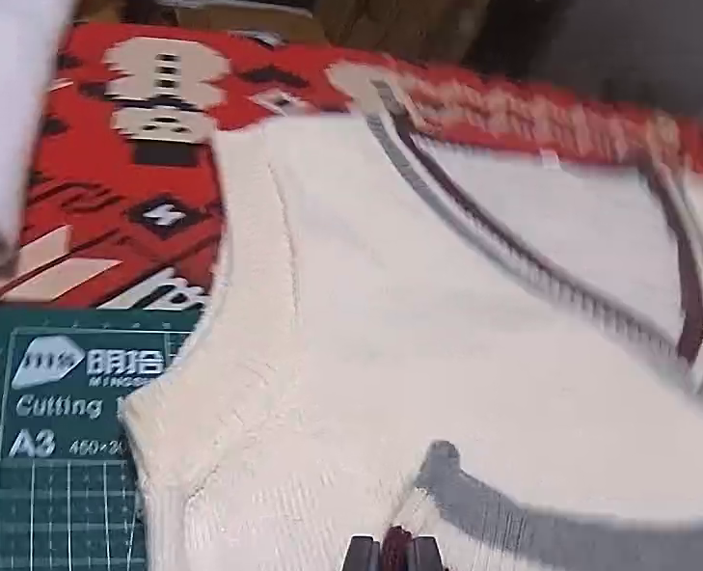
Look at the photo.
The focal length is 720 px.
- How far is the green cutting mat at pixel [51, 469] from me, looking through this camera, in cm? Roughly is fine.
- about 18 cm
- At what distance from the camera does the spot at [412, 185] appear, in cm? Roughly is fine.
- about 33 cm
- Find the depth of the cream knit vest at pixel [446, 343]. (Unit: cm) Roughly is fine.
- about 25 cm
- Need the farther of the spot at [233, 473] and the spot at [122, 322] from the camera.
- the spot at [122, 322]
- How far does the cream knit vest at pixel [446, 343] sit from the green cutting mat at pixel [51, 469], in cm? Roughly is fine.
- about 14 cm
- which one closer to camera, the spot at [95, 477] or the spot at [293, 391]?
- the spot at [95, 477]
